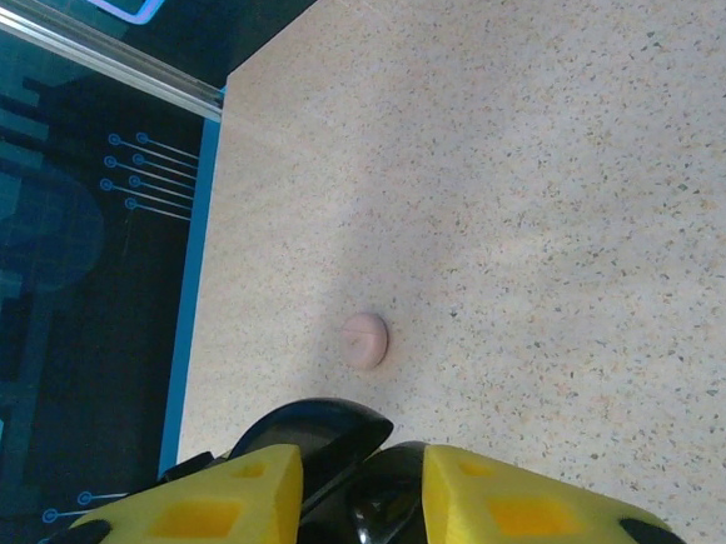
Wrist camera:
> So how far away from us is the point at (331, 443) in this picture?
Depth: 9.4cm.
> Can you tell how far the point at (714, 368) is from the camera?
Close to 25.0cm.
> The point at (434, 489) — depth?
Somewhere near 7.9cm.
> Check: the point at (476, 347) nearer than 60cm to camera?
Yes
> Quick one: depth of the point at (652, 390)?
It's about 26.8cm away.
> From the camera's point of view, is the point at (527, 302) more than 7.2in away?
Yes
